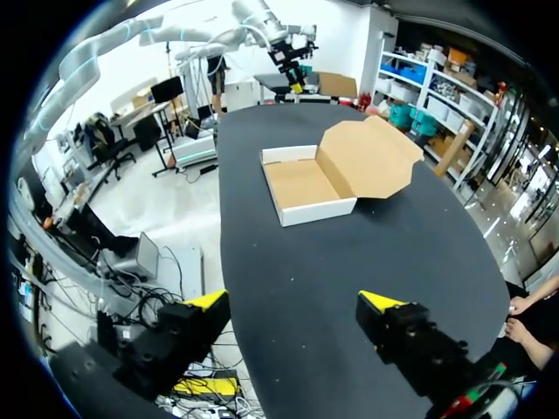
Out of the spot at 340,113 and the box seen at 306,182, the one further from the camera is the spot at 340,113.
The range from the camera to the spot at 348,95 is 118.6 cm.
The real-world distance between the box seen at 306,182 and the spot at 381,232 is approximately 19.2 cm.
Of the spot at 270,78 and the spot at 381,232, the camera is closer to the spot at 381,232.
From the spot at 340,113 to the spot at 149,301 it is 143.5 cm.
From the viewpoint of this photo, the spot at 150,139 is 190.6 cm away.
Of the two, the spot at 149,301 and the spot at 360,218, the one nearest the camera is the spot at 360,218.
